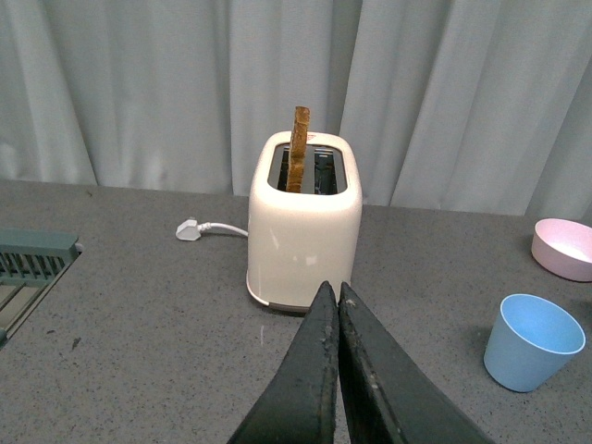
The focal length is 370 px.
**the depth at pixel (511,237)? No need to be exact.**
66 cm

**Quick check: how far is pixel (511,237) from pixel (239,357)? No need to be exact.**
53 cm

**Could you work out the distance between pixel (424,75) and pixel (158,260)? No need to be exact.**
50 cm

